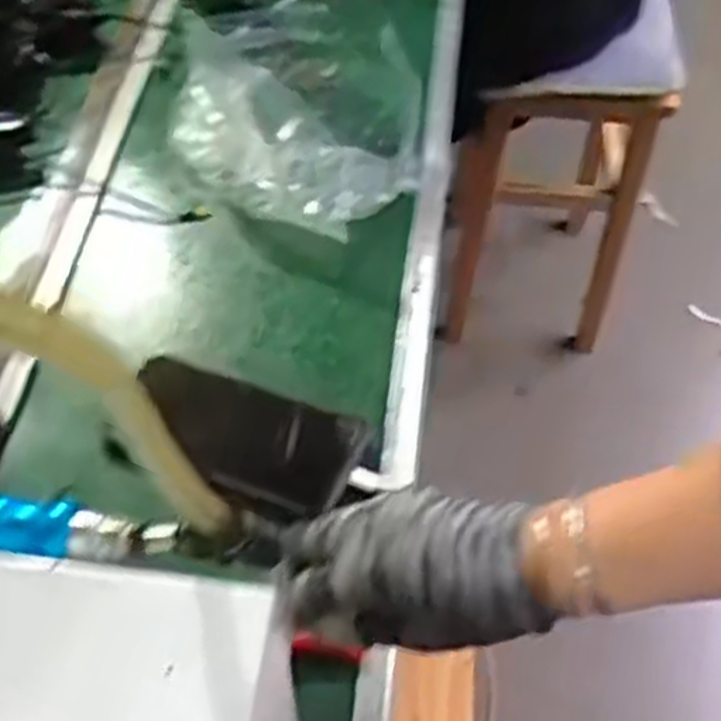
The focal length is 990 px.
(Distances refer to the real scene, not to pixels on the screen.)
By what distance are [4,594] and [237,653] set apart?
0.244 feet

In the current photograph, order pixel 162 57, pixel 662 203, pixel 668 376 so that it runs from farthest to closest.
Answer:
pixel 662 203, pixel 668 376, pixel 162 57

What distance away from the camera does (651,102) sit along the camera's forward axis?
1241mm

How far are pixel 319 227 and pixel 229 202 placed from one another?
0.303ft

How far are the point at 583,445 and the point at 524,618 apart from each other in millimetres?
1328

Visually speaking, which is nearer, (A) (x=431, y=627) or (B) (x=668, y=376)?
(A) (x=431, y=627)

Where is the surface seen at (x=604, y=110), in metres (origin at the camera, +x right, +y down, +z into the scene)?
(0.315, -0.322, 1.298)

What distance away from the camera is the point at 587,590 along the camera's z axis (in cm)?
43.5

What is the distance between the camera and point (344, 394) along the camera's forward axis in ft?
2.21

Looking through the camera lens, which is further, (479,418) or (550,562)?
(479,418)

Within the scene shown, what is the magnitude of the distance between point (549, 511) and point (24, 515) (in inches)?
9.08

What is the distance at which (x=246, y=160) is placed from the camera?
0.79m

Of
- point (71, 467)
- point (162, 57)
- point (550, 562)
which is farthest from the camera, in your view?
point (162, 57)

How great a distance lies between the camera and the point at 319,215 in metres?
0.75

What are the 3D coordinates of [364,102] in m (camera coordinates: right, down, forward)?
(0.003, -0.204, 0.791)

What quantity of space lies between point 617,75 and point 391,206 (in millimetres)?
610

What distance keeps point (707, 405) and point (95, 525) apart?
4.879 feet

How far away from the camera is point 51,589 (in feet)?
0.97

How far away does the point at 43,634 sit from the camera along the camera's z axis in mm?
287

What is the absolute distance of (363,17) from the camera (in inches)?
31.71

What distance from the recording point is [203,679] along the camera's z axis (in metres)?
0.28

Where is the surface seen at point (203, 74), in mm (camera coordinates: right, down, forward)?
(-127, -232, 812)
